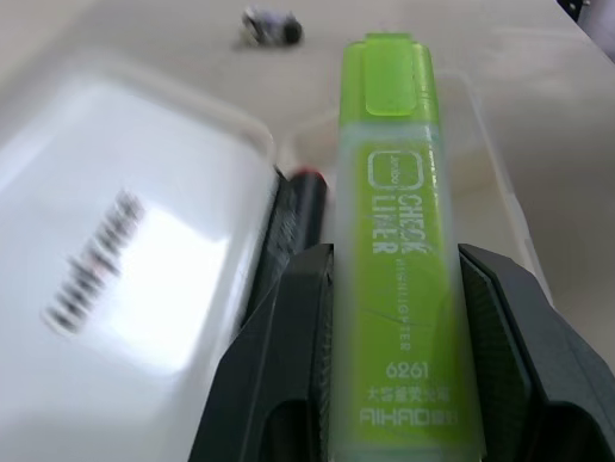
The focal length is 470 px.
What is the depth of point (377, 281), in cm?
8.4
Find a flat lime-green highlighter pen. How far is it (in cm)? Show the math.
Position in the image: (402, 252)
Endpoints: (336, 268), (459, 268)
Apparent size = 459 - 336 = 123 px
Physical size: about 2.3 cm
Depth = focal length * physical size / apparent size = 470 * 2.3 / 123 = 8.8 cm
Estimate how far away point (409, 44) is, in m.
0.121
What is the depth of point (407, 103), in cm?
10.9
